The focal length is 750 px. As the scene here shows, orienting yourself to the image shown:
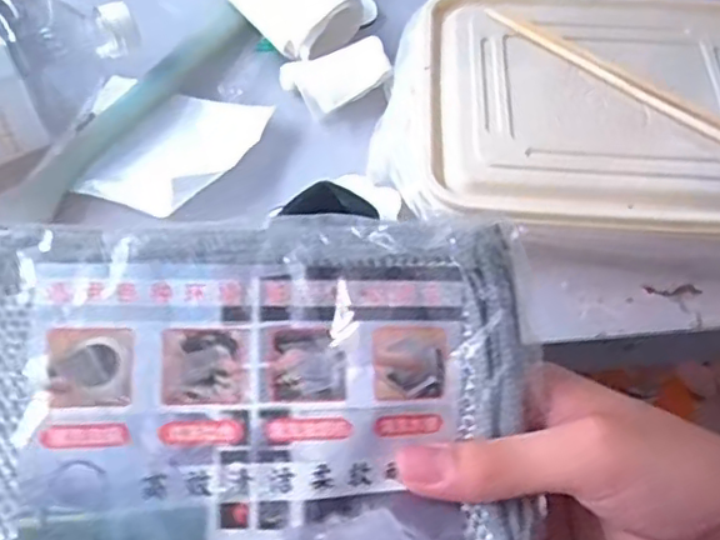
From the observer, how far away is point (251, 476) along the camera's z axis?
0.798 ft

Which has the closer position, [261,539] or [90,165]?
[261,539]

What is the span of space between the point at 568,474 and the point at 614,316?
18.4cm

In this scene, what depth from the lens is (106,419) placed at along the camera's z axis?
237mm

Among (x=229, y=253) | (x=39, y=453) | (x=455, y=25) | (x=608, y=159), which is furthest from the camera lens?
(x=455, y=25)

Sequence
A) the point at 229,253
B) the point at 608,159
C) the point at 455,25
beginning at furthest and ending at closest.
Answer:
1. the point at 455,25
2. the point at 608,159
3. the point at 229,253

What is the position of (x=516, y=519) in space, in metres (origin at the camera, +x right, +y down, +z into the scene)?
(0.054, 0.085, 0.257)

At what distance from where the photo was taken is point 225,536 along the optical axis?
0.238 meters

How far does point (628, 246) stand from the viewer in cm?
39.9

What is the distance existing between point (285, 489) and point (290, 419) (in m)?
0.022

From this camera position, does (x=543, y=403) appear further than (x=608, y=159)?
No

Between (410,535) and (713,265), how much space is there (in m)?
0.243

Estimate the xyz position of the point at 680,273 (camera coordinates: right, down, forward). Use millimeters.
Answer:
(176, 2, 408)

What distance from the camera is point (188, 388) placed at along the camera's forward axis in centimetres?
24.5

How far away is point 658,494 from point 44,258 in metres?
0.207

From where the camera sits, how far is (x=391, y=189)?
425 mm

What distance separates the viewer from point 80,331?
0.789 ft

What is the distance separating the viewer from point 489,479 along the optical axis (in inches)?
9.61

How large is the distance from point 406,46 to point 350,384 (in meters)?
0.282

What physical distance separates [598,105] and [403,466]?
0.883ft

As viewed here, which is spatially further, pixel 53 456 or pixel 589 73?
pixel 589 73

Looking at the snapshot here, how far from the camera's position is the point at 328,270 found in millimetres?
255

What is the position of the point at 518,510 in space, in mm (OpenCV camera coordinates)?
(54, 83, 258)
